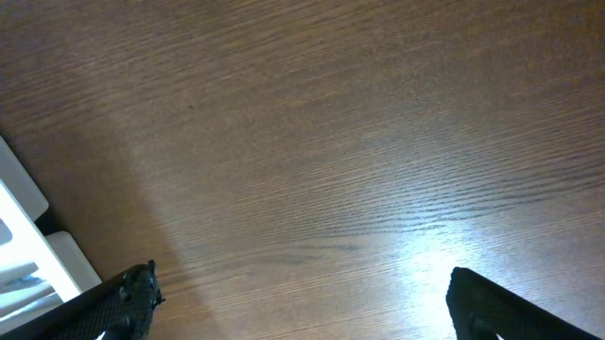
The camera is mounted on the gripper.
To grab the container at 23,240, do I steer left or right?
Left
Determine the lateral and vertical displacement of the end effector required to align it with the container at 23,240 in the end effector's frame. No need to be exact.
0.20 m to the left, then 0.07 m down
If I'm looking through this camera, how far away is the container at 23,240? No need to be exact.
Approx. 0.22 m
